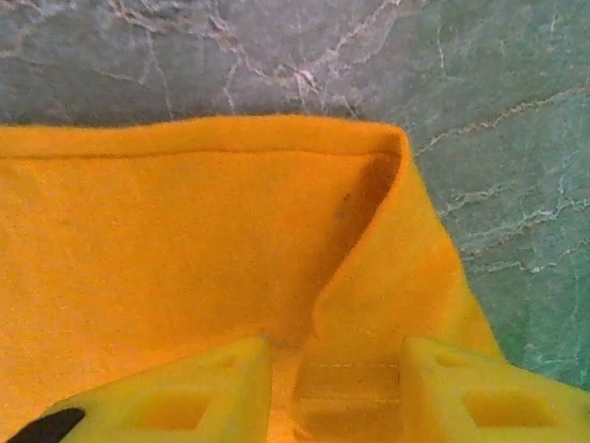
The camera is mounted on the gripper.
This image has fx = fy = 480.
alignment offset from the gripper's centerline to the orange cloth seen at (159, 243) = 1.3 inches to the left, 0.9 inches up
